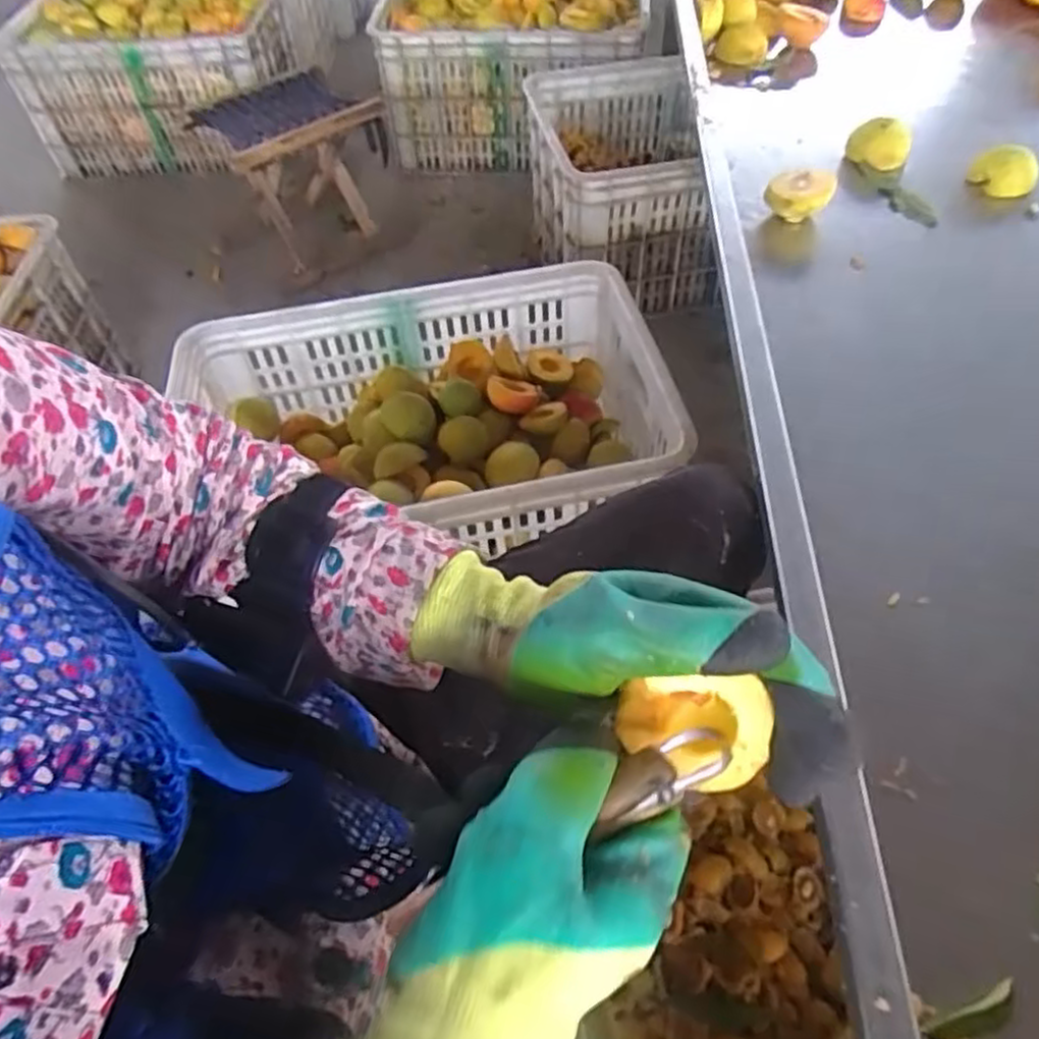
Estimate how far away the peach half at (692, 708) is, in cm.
30.3
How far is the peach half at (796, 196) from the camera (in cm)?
71.5
